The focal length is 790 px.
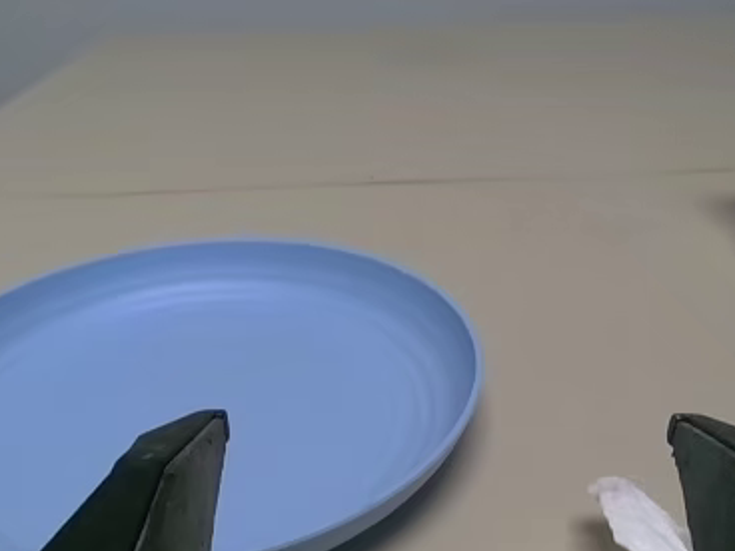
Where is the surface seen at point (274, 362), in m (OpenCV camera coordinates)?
(-0.034, 0.032, 0.285)

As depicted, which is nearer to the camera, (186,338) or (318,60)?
(186,338)

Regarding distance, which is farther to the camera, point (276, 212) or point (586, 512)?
point (276, 212)

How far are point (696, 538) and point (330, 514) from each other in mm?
118

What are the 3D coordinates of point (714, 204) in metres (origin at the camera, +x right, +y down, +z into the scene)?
(0.188, -0.038, 0.427)

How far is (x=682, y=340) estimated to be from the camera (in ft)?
0.97

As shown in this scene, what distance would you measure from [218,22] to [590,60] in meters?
0.73

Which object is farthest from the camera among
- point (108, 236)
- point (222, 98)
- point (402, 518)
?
point (222, 98)

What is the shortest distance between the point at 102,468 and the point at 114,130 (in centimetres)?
43.4

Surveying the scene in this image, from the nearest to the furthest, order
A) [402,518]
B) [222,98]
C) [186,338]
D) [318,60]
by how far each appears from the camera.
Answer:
[402,518], [186,338], [222,98], [318,60]

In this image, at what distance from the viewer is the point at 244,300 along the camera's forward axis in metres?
0.33

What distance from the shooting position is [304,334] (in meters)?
0.30

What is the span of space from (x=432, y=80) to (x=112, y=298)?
0.47m

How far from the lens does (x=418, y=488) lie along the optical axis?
0.20 meters

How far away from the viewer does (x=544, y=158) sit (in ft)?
1.68

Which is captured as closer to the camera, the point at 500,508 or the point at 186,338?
the point at 500,508

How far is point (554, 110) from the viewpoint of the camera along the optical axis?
2.034 ft

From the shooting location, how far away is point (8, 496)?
22.3 cm

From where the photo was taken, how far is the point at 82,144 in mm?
585

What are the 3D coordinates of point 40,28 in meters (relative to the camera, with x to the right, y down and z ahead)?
(-0.541, -0.407, 1.344)

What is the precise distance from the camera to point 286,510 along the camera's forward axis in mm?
211

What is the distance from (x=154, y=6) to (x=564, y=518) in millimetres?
1277
